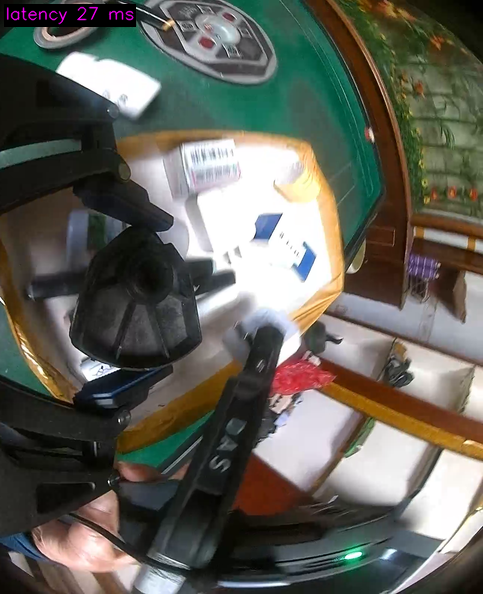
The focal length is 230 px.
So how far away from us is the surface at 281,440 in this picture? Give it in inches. 40.5 inches.
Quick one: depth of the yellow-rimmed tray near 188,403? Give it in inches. 6.8 inches.
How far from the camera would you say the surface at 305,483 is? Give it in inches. 31.6 inches.
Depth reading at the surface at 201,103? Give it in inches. 6.0 inches.
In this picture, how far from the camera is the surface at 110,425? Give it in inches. 2.5 inches.
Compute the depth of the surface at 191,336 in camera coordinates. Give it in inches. 4.4 inches.
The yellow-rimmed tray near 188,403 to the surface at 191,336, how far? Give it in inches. 3.7 inches.
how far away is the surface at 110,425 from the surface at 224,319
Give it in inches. 5.9 inches.
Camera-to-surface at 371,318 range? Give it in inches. 52.9 inches.
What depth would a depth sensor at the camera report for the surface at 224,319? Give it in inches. 8.1 inches.
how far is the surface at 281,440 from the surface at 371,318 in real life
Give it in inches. 38.4 inches.
